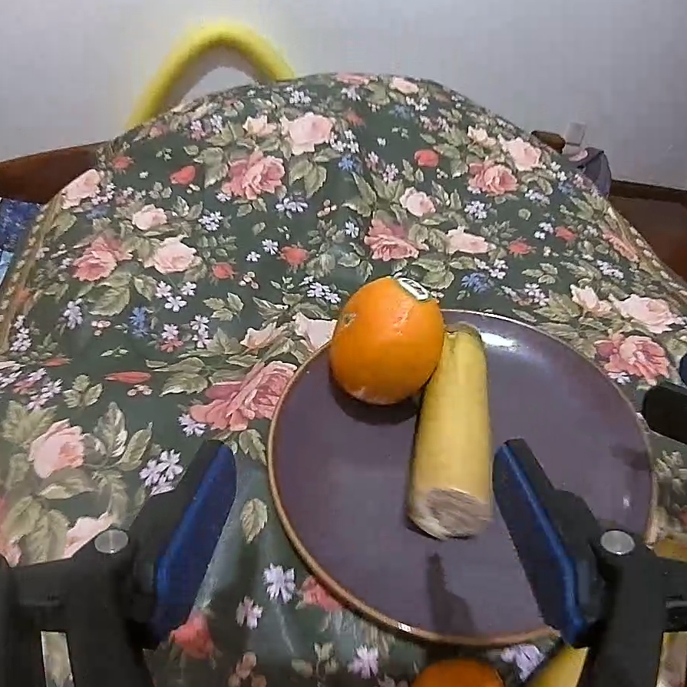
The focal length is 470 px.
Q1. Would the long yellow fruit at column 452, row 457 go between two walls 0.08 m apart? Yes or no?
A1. yes

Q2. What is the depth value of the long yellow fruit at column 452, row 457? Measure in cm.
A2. Roughly 19.0 cm from the viewpoint.

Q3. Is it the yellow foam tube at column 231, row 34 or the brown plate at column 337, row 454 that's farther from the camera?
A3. Farther: the yellow foam tube

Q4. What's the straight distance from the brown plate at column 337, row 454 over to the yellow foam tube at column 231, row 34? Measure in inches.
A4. Close to 48.5 in.

